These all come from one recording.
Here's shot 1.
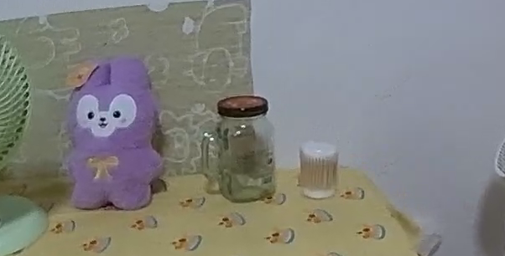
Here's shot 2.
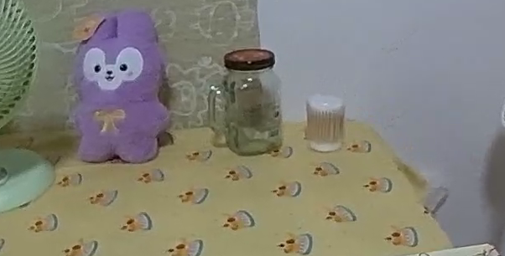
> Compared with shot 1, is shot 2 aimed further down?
Yes.
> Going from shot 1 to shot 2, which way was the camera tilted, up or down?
Down.
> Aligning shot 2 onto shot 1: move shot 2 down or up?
Down.
